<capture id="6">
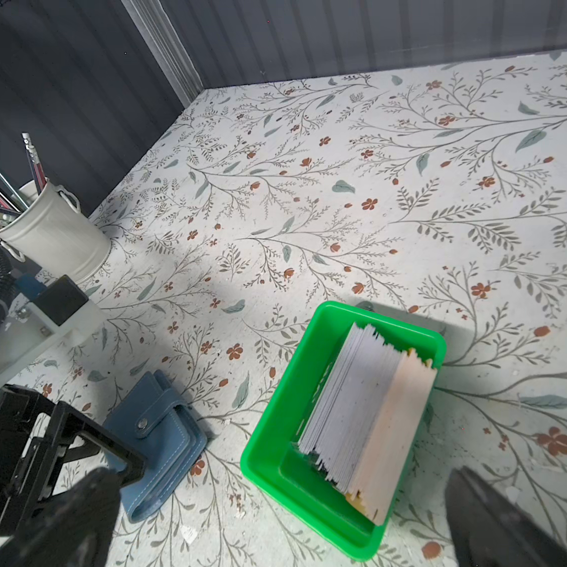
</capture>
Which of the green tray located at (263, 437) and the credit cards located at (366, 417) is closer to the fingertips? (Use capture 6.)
the credit cards
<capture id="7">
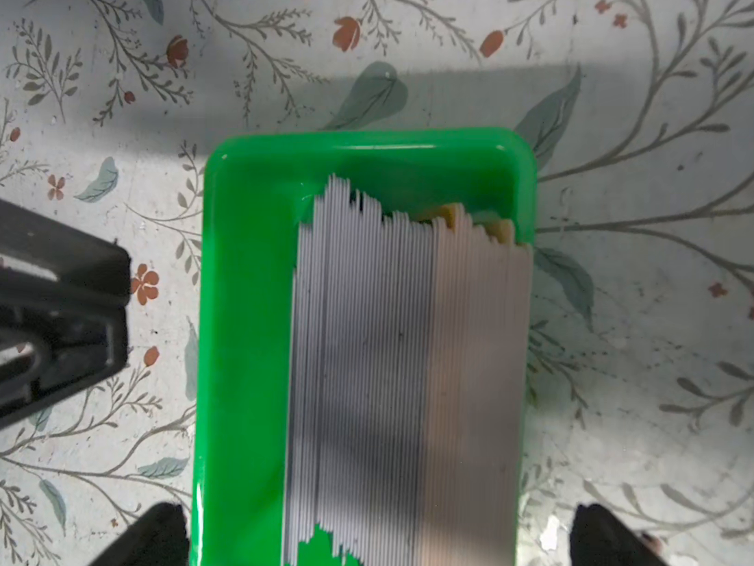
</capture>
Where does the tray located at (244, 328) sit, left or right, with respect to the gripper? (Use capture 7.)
left
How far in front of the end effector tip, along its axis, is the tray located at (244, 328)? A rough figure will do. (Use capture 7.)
approximately 6 cm
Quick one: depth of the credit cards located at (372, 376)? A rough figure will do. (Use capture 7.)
approximately 11 cm
